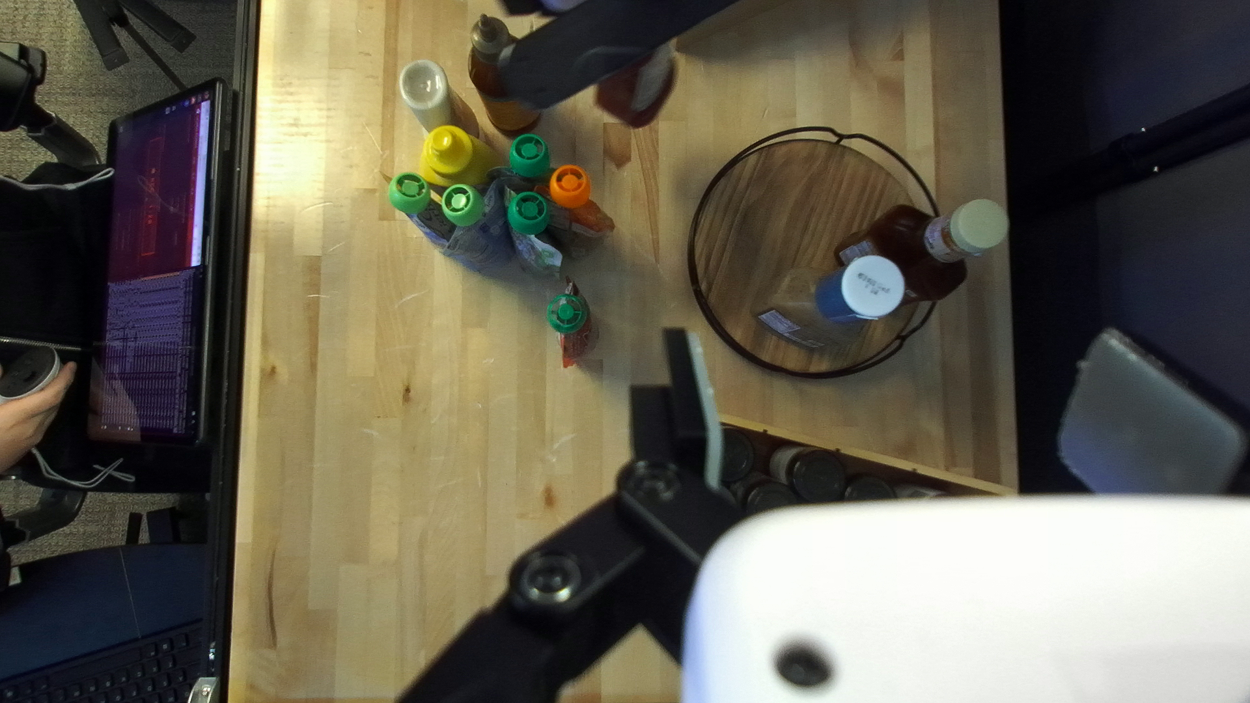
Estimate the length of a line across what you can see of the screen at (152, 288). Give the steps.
Physical span ≈ 35.1 cm
Endpoints: (143, 438), (164, 104)
Span in pixels = sqrt((164 - 143)^2 + (438 - 104)^2) = 335 px
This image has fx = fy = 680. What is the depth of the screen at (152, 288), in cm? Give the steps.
Depth = focal length * physical span / span in pixels = 680 * 35.1 / 335 = 71.2 cm
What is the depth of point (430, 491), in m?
0.668
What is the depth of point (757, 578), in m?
0.083
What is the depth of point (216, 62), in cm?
156.1
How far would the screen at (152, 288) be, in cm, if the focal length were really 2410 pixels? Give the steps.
Depth = focal length * physical span / span in pixels = 2410 * 35.1 / 335 = 252.5 cm
